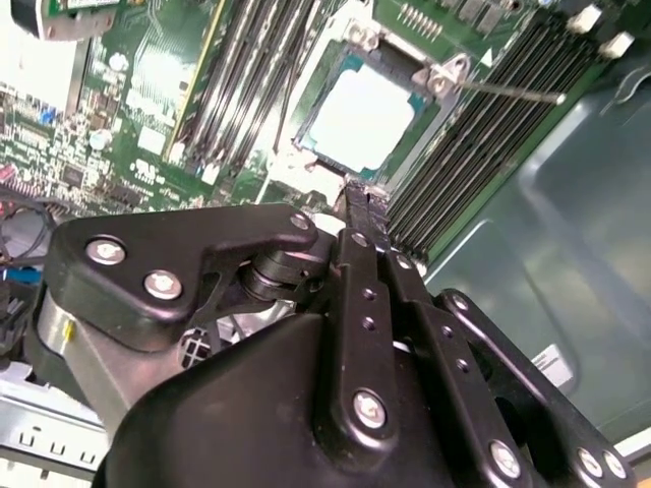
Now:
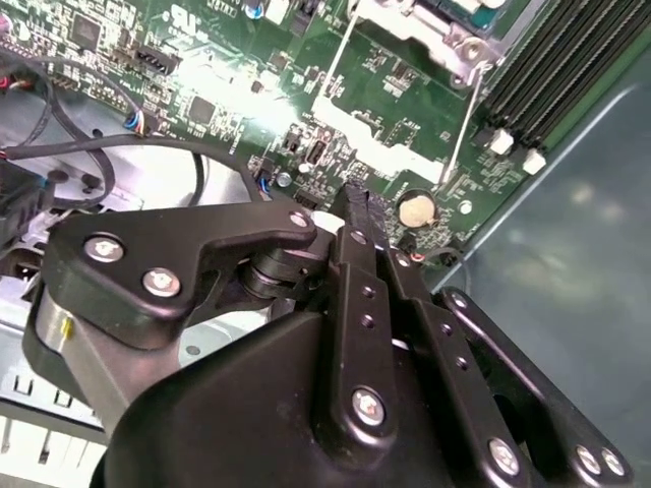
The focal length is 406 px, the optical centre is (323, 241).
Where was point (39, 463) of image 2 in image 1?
[39, 479]
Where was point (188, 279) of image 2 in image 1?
on the gripper
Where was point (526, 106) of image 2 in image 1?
[411, 228]
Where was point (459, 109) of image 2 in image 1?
hidden
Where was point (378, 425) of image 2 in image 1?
on the gripper
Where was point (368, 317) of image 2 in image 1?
on the gripper
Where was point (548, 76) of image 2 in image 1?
[425, 209]
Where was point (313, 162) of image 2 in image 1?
hidden
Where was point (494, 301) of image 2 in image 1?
hidden
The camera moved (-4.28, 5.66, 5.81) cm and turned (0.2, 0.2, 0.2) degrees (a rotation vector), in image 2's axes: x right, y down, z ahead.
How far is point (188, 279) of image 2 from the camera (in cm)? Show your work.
Match in image 1: it moves with the camera, so can't triangulate
Depth ≈ 7.5 cm
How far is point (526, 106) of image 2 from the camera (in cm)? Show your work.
Match in image 1: (411, 228)
Lens distortion: small
Corrected for the turn = (411, 228) rotated by (-0.2, -0.2, -0.2) degrees = (409, 229)
Shift in y = 229 - 106 = 123 px
Pixels from centre = 229 - 241 = -12 px
Depth = (focal length * move down - pixels from centre * move ahead) / shift = (406 * 5.66 - (-12) * 5.81) / 123 = (2297.96 - (-69.72)) / 123 = 2367.68 / 123 = 19.2 cm
